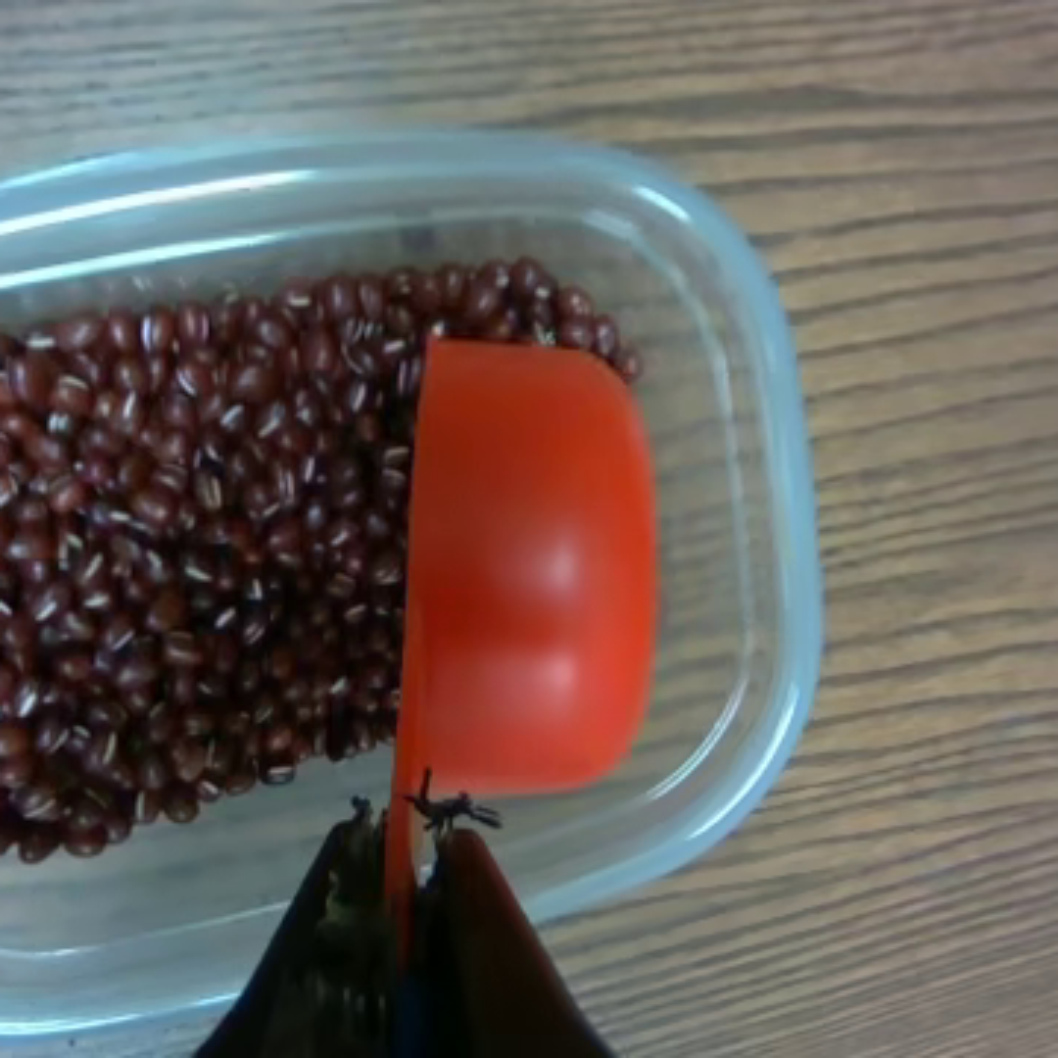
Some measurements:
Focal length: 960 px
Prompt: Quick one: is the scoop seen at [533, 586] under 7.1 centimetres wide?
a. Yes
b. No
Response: a

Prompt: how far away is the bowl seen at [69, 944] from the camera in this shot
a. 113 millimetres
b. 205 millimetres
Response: b

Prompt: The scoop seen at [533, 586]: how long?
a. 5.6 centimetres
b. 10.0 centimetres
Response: a

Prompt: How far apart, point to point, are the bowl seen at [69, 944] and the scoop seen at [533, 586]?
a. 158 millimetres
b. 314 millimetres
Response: a

